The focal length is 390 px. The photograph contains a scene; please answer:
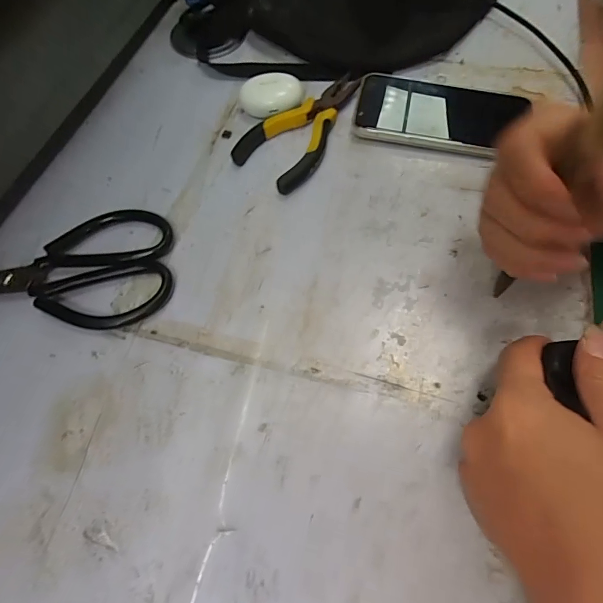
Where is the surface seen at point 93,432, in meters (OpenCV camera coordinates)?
(-0.132, 0.083, 0.277)

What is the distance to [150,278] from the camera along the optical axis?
0.315m

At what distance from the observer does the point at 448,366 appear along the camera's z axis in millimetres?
268

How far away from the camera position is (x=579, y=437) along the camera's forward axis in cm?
17.6

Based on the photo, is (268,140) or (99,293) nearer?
(99,293)

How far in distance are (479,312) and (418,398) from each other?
3.09 inches

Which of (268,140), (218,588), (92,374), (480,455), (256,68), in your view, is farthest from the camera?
(256,68)

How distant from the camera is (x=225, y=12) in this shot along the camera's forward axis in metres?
0.418

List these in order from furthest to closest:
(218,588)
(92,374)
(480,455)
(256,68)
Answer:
(256,68) → (92,374) → (218,588) → (480,455)

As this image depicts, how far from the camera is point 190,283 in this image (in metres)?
0.312

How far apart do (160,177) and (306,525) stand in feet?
0.967

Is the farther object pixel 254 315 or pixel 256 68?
pixel 256 68

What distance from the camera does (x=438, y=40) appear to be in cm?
39.0

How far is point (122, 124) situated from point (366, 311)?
297 millimetres

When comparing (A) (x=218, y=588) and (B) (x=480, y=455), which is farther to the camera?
(A) (x=218, y=588)

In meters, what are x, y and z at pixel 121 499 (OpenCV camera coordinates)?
(-0.106, 0.118, 0.260)

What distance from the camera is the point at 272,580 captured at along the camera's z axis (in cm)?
23.5

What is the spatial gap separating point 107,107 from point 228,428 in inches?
13.22

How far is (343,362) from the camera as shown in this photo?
0.276m

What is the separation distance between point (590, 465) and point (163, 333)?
264mm

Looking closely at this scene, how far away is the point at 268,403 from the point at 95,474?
4.41 inches

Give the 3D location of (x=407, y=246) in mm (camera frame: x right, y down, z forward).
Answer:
(86, -45, 307)

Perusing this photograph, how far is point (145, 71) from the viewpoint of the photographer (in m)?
0.412
